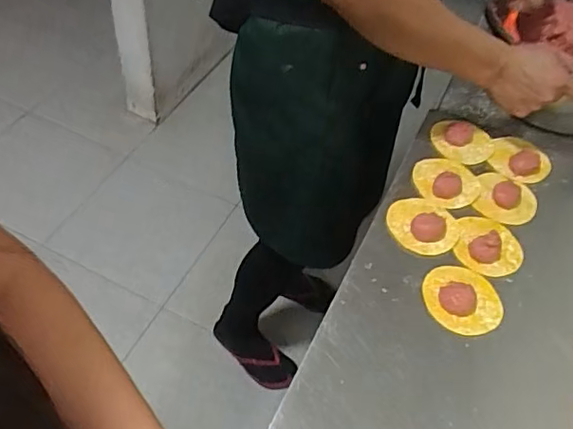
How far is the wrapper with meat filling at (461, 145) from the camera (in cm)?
74.4
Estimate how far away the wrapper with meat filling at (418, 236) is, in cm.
65.9
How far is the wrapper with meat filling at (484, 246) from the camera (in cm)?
64.3
